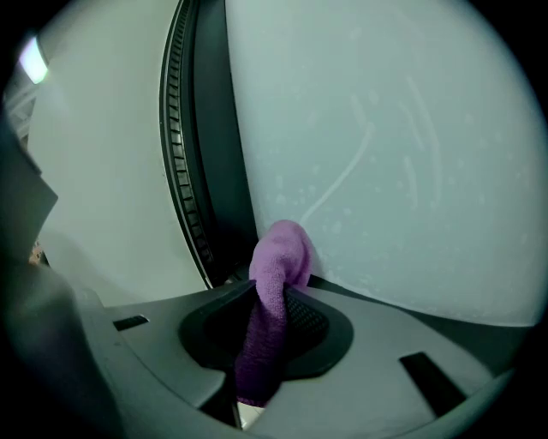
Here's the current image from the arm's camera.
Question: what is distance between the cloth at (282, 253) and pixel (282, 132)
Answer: My estimate is 102 mm.

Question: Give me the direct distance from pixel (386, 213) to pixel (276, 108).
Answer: About 113 mm.

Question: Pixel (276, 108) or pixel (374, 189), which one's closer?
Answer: Looks like pixel (374, 189).

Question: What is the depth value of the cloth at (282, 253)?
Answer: Somewhere near 111 mm.

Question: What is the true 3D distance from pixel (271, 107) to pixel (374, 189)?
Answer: Just about 102 mm.

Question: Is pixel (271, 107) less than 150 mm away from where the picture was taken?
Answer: yep

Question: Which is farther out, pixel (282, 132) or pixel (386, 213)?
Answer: Pixel (282, 132) is more distant.

